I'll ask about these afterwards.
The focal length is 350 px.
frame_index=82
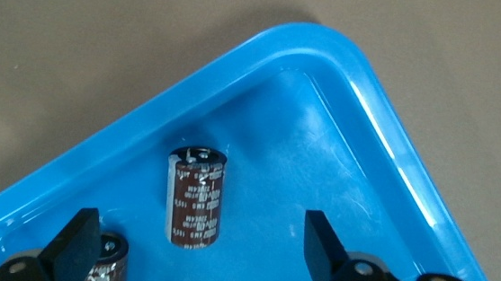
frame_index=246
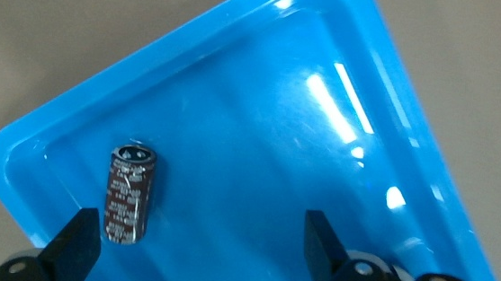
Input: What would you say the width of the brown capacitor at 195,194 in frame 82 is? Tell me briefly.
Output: For the brown capacitor at 195,194 in frame 82, the width is 27 millimeters.
